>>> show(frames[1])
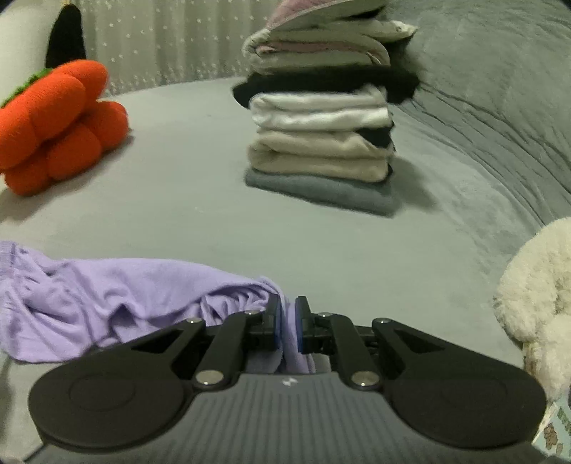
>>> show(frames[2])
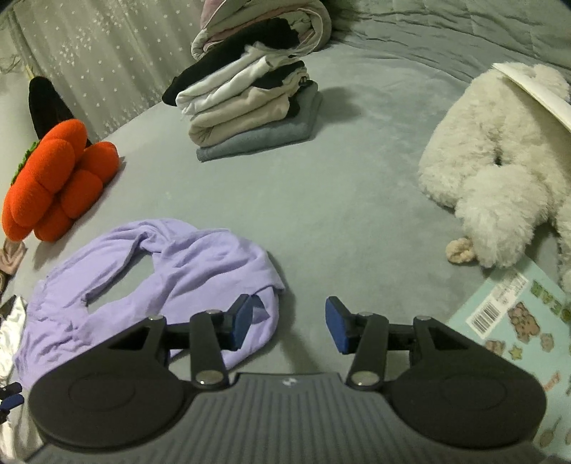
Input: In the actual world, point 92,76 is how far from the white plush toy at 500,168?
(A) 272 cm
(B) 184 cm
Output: A
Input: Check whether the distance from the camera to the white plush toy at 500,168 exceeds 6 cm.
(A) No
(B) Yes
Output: B
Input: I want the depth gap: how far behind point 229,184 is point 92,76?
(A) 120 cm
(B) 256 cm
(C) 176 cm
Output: A
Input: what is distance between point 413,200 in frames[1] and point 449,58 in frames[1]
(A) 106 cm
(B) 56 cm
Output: B
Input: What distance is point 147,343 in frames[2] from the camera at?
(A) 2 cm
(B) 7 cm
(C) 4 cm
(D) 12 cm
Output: B
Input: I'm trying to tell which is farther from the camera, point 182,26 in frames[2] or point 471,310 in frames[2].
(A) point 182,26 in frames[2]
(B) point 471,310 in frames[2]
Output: A
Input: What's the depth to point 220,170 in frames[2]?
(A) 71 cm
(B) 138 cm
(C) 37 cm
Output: C
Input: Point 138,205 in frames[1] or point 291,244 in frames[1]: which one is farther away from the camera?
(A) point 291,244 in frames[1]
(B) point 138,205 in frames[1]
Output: B
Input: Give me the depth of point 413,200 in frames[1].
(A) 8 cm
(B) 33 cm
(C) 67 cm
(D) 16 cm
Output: B
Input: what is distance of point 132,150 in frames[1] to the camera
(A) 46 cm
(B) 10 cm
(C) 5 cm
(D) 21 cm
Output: A
